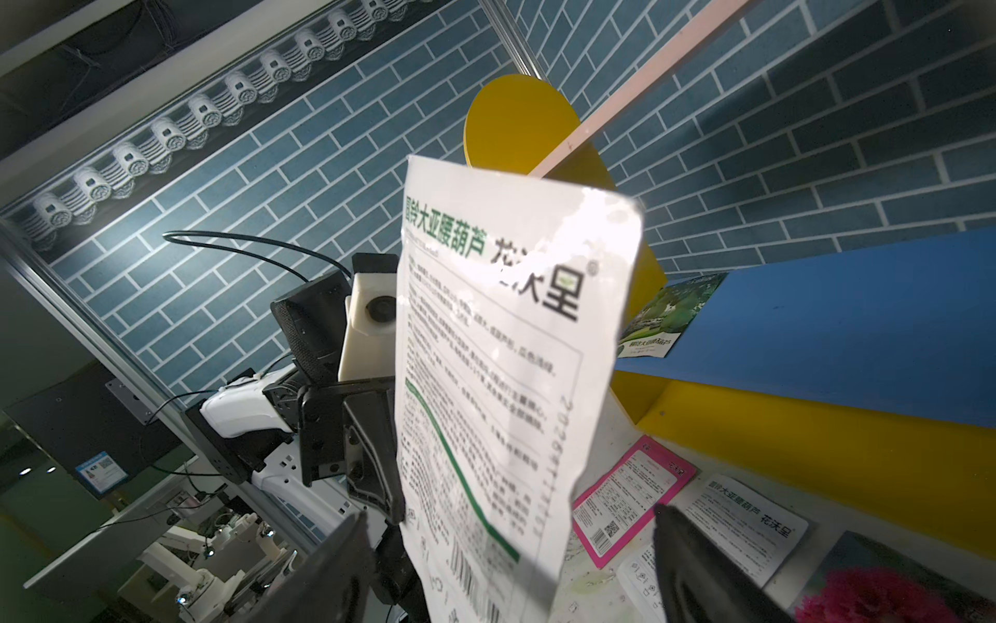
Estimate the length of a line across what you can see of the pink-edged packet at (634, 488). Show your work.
Real size: about 17.4 cm
Edges: (581, 542), (671, 452)
Size in the image = sqrt((671 - 581)^2 + (542 - 452)^2) = 127 px
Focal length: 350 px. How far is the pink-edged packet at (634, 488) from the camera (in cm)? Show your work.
Distance from the camera = focal length * real size / size in the image = 350 * 17.4 / 127 = 48.0 cm
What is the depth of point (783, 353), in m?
0.330
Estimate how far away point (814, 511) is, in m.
0.345
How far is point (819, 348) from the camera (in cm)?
30.9
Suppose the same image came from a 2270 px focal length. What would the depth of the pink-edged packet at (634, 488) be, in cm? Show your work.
Distance from the camera = focal length * real size / size in the image = 2270 * 17.4 / 127 = 311.0 cm
